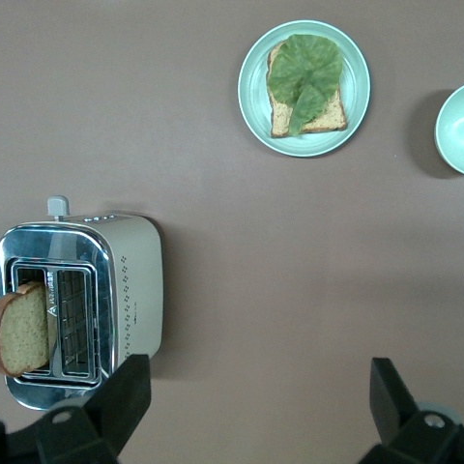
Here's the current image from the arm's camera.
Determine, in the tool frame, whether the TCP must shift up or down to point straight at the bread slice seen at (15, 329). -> down
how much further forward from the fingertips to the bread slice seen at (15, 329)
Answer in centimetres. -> 26.5 cm
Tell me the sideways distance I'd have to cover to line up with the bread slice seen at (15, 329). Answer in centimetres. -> 30.5 cm to the left
